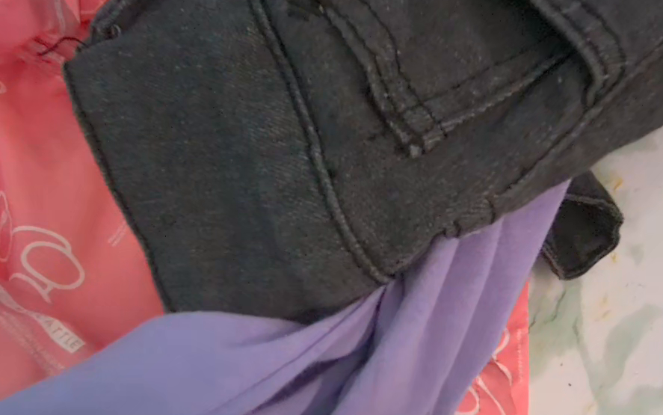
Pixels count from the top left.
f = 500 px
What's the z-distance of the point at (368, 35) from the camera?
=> 11.3 centimeters
